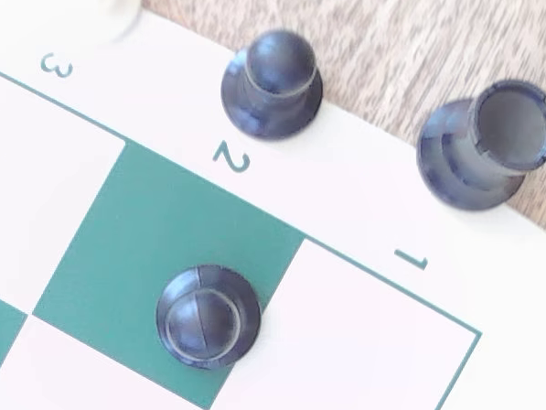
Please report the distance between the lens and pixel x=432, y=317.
20.6 cm.

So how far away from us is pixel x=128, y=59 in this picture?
20.9 cm.

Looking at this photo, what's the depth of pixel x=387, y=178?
20.8 cm.

